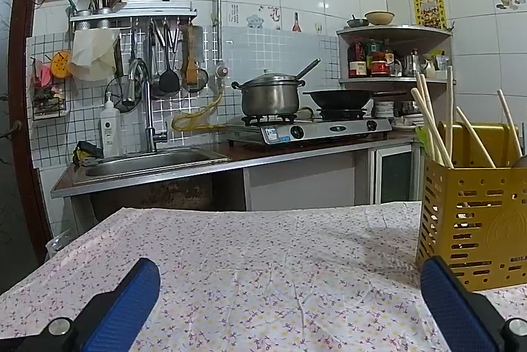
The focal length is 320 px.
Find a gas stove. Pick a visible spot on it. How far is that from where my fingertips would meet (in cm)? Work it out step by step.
Where the fingertips would meet: at (287, 255), depth: about 13.1 cm
Gas stove: at (267, 133), depth: about 111.8 cm
Forward = object depth - fingertip depth = 111.8 - 13.1 = 98.7 cm
Right of the fingertips: about -7.3 cm
Down from the fingertips: about -17.4 cm
Distance = sqrt(forward^2 + right^2 + down^2) = sqrt(98.7^2 + (-7.3)^2 + (-17.4)^2) = 100.5 cm
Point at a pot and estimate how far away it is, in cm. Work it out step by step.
Location: (269, 94)
Edges: (275, 73), (285, 115)
Size in the image = sqrt((285 - 275)^2 + (115 - 73)^2) = 43 px
True size: about 17.4 cm
Distance from the camera = focal length * true size / size in the image = 320 * 17.4 / 43 = 129.5 cm
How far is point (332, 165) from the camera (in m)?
1.290
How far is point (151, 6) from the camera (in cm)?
122.1
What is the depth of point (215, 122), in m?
1.507
